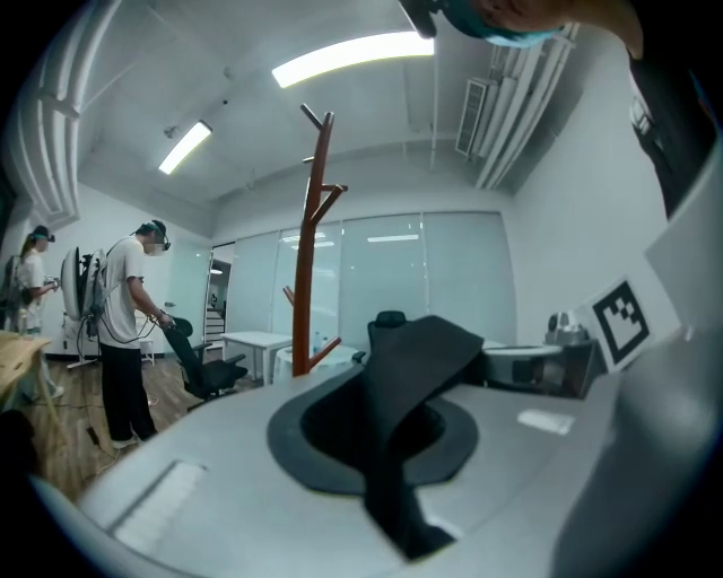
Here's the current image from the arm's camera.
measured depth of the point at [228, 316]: 104.4in
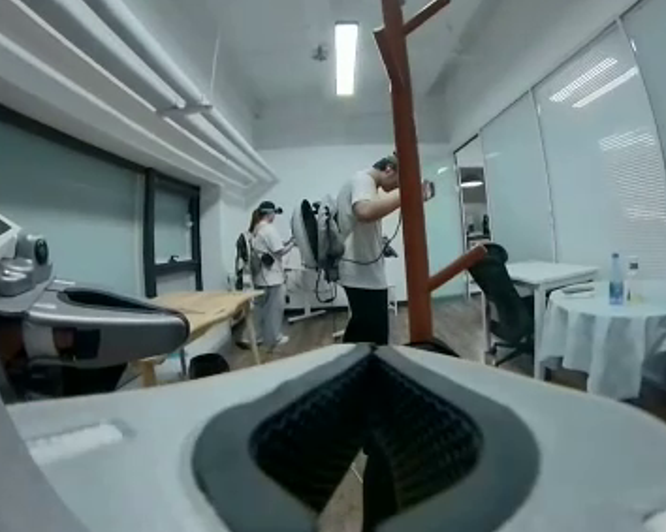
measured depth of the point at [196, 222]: 130.0in
